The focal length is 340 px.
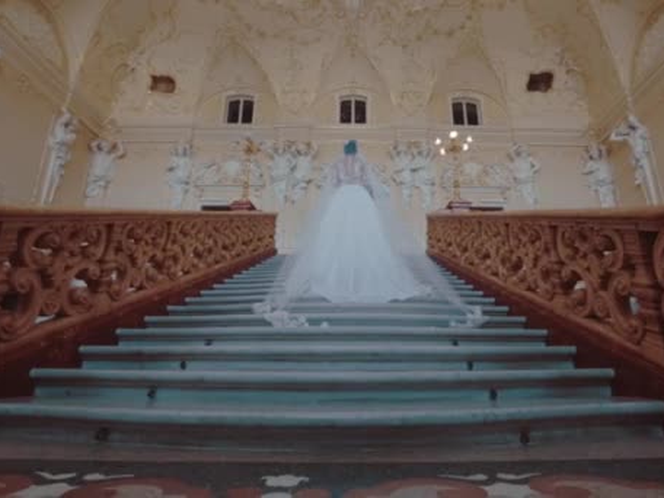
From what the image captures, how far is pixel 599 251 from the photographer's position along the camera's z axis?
1749 millimetres

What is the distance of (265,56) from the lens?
1141 centimetres

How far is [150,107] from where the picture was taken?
462 inches

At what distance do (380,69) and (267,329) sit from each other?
1093 cm

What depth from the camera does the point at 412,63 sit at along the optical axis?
10.9 m

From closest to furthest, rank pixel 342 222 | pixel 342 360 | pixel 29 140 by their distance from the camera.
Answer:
pixel 342 360, pixel 342 222, pixel 29 140

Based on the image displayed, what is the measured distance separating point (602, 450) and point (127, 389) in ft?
6.61

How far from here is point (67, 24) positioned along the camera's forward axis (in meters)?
9.74

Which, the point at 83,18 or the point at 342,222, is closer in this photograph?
the point at 342,222

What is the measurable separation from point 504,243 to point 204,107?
1147 cm

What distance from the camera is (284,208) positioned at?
34.3 ft

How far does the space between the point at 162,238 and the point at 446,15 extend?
1132 cm

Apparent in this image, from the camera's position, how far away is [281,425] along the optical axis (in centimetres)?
129

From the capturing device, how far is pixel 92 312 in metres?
2.25

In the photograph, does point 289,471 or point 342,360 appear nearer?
point 289,471

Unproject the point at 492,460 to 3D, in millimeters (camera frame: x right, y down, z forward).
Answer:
(554, 723, 1119)

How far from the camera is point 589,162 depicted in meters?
9.86

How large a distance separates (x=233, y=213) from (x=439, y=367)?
390cm

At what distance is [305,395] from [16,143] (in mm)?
10532

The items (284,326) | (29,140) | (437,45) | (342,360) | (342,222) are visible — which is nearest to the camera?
(342,360)

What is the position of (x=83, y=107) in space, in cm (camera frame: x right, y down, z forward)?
(-691, -401, 1052)

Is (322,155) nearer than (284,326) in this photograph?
No

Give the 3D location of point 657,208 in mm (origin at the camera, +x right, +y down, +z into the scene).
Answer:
(1424, -175, 1355)
